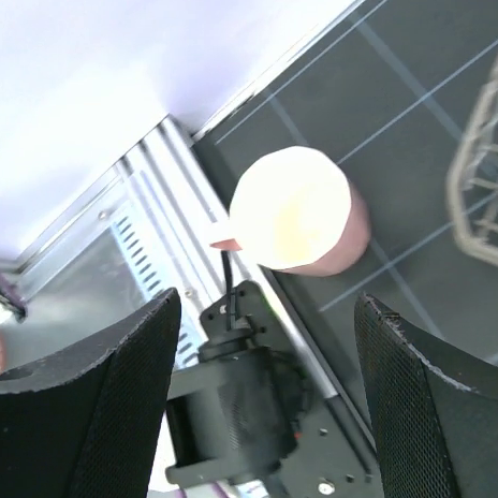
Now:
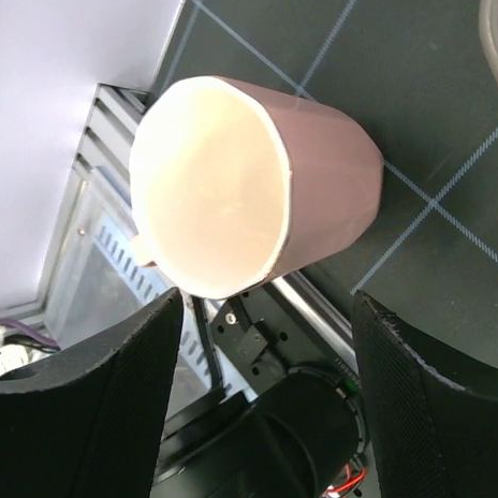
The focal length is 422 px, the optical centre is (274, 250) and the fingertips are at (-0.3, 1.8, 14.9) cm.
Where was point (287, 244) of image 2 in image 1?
[330, 251]
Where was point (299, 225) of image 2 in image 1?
[341, 243]
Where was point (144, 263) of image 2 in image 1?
[213, 242]
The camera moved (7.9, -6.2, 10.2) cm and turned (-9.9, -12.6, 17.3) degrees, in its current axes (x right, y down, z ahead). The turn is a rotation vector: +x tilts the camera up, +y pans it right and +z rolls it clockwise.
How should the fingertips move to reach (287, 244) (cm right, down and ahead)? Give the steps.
In image 1: (330, 251)
Lens distortion: small
Corrected for the turn = (330, 251) rotated by (9.9, 12.6, -17.3) degrees = (416, 143)
Shift in x = 416 - 287 = 129 px
Pixels from centre = 416 - 274 = 142 px
Depth = (focal length * move right - pixels from centre * move ahead) / shift = (422 * 7.9 - 142 * 10.2) / 129 = (3333.8 - 1448.4) / 129 = 1885.4 / 129 = 14.6 cm
Right of the camera = (x - centre x) * depth / focal length = (287 - 274) * 14.6 / 422 = 0.4 cm
Down from the camera = (y - centre y) * depth / focal length = (244 - 250) * 14.6 / 422 = -0.2 cm
From the fingertips = (right, down, depth) - fingertips = (0.4, -0.2, 14.6) - (-0.3, 1.8, 14.9) = (0.7, -2.0, -0.3) cm
If I closed now, would that point be between the fingertips? maybe
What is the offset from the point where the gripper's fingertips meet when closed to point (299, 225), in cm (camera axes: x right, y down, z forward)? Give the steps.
In image 1: (341, 243)
Lens distortion: small
Corrected for the turn = (341, 243) rotated by (9.9, 12.6, -17.3) degrees = (425, 131)
Shift in x = 425 - 299 = 126 px
Pixels from centre = 425 - 274 = 151 px
Depth = (focal length * move right - pixels from centre * move ahead) / shift = (422 * 7.9 - 151 * 10.2) / 126 = (3333.8 - 1540.2) / 126 = 1793.6 / 126 = 14.2 cm
Right of the camera = (x - centre x) * depth / focal length = (299 - 274) * 14.2 / 422 = 0.8 cm
Down from the camera = (y - centre y) * depth / focal length = (225 - 250) * 14.2 / 422 = -0.8 cm
From the fingertips = (right, down, depth) - fingertips = (0.8, -0.8, 14.2) - (-0.3, 1.8, 14.9) = (1.1, -2.6, -0.7) cm
If I closed now, would that point be between the fingertips? no
